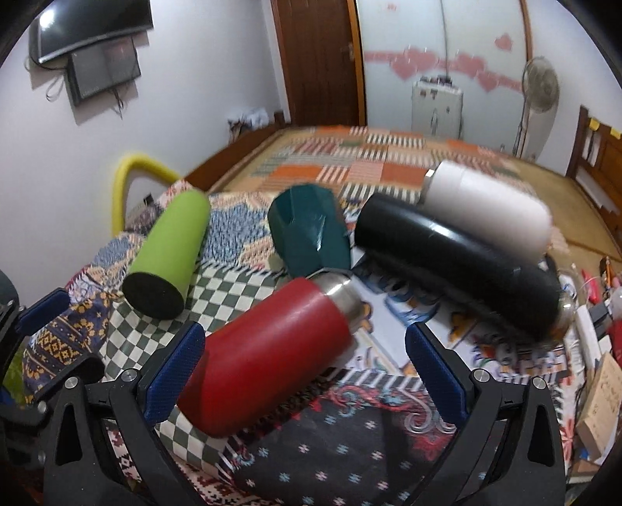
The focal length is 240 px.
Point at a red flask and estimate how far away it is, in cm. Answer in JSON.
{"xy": [272, 350], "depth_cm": 11.6}
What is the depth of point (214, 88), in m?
1.40
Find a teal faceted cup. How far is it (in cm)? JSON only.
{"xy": [311, 234], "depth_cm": 17.7}
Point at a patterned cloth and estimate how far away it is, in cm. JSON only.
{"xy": [350, 459], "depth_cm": 10.7}
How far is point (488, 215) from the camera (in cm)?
16.0
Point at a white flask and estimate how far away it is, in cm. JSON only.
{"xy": [490, 206], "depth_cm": 15.9}
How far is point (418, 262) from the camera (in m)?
0.17
